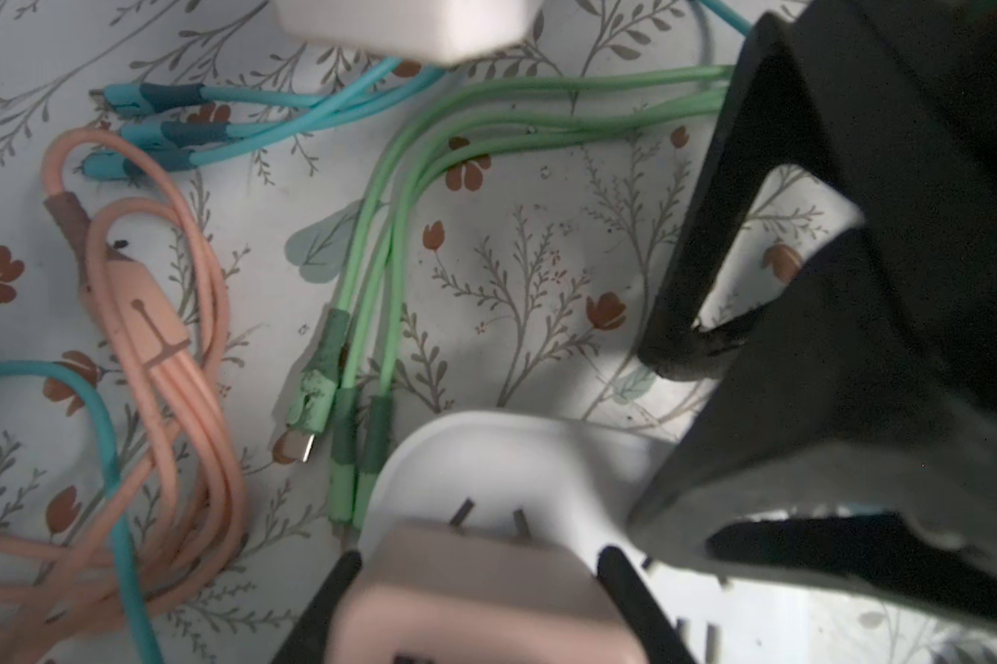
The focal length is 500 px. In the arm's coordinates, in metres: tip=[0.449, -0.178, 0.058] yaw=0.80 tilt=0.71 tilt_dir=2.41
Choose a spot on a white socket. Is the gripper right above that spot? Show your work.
White socket: at (497, 464)
Going straight down, the gripper lands at: (472, 581)
Error right in the image ~ 0.005 m
Error up in the image ~ 0.019 m
Image right, in the arm's axes = (cos(yaw), sin(yaw)) = (cos(0.80), sin(0.80)) = (0.697, 0.717)
Image up, in the arm's axes = (-sin(yaw), cos(yaw)) = (-0.717, 0.697)
Move = error right * image right + error up * image up = 0.005 * (0.697, 0.717) + 0.019 * (-0.717, 0.697) = (-0.010, 0.017) m
Goal = tip + move = (0.449, -0.178) + (-0.010, 0.017) = (0.439, -0.161) m
Length of the move = sqrt((-0.010)**2 + 0.017**2) = 0.01972 m
Lined up (within 0.02 m)? 0.01972 < 0.02, so yes
